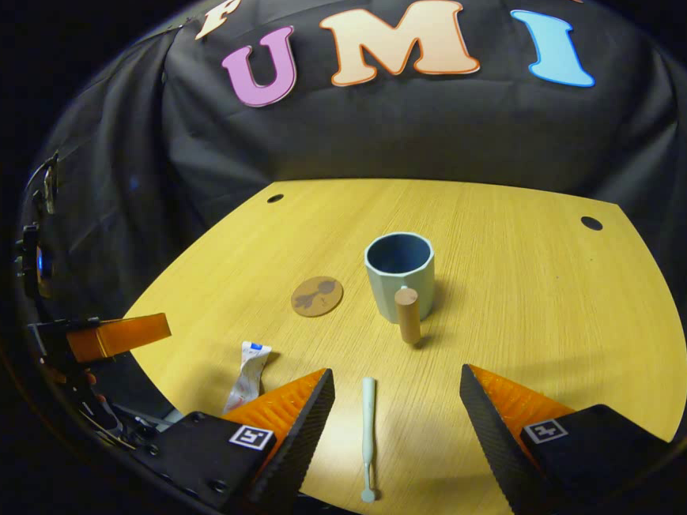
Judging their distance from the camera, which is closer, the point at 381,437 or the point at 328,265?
the point at 381,437

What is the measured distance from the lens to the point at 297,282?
42.1 centimetres

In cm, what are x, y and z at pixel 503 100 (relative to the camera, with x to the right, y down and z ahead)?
(34.9, -43.5, 39.8)

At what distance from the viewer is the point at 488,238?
1.272 feet

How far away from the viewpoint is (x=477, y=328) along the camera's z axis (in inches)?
10.22

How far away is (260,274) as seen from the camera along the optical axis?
46.6 cm

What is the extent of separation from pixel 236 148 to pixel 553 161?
103.2cm

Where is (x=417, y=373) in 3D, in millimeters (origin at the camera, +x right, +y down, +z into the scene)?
(75, 143, 240)

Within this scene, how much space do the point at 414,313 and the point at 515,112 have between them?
1.937 feet

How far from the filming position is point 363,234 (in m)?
0.49

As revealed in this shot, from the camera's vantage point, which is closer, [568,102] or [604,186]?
[568,102]

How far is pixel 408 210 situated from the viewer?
532 millimetres

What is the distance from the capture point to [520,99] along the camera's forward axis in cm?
37.3

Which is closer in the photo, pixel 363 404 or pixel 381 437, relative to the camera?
pixel 381 437

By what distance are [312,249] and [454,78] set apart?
22.40 inches

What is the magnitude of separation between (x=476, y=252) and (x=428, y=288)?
0.543 ft

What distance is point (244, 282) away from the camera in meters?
0.46

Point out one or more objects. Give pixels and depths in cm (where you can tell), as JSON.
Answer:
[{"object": "pale toothbrush", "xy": [368, 430], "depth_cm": 19.6}, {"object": "cup", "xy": [400, 272]}, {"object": "coaster", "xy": [317, 296], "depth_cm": 37.9}, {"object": "toothpaste", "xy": [248, 375], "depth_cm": 26.1}, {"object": "desktop", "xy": [560, 312], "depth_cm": 22.5}]
